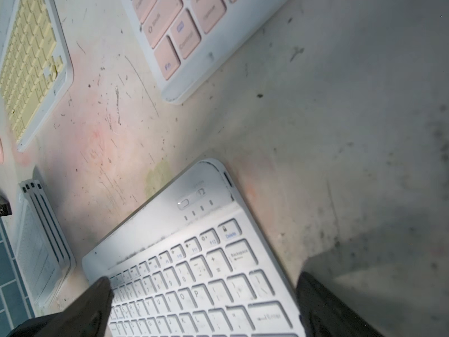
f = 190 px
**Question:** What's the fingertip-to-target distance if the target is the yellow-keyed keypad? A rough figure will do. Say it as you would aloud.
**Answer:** thirty-one centimetres

